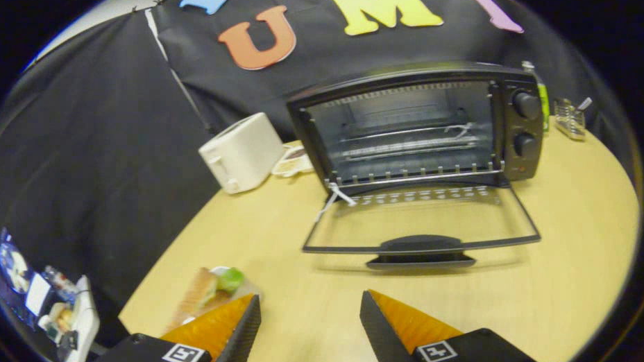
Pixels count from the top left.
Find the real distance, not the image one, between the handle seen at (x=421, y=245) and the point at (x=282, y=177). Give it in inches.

about 16.8 in

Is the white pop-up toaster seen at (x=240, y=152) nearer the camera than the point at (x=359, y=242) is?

no

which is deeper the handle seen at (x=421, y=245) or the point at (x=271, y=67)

the point at (x=271, y=67)

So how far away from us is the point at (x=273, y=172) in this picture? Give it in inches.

about 22.5 in

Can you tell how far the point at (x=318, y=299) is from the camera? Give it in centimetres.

about 22.9 cm

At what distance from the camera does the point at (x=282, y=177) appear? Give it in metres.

about 0.568 m

